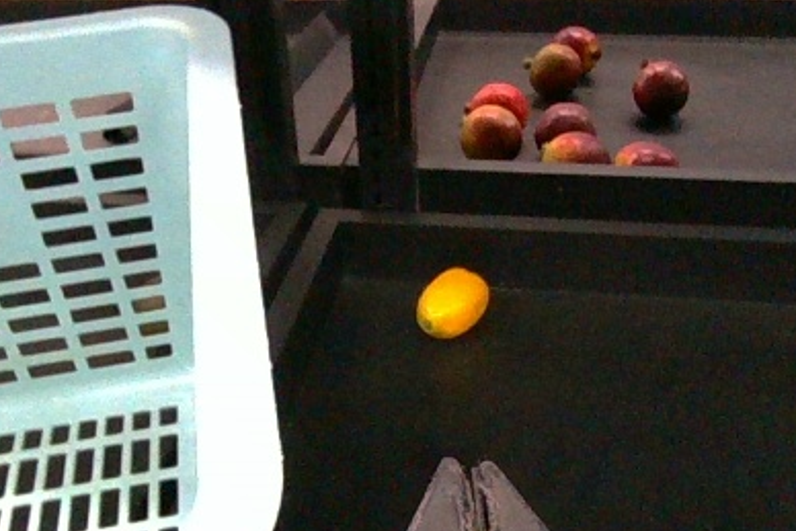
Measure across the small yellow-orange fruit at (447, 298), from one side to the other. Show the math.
Actual size ≈ 6.1 cm
Opposite edges: (430, 281), (473, 324)
Size in the image = √((473 - 430)² + (324 - 281)²) = 61 px
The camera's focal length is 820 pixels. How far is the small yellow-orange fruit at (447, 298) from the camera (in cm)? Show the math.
Distance from the camera = focal length · actual size / size in the image = 820 · 6.1 / 61 = 82.0 cm
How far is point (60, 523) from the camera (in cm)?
37.6
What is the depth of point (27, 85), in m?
0.341
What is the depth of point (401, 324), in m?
0.797
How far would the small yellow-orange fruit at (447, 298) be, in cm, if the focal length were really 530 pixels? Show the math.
Distance from the camera = focal length · actual size / size in the image = 530 · 6.1 / 61 = 53.0 cm
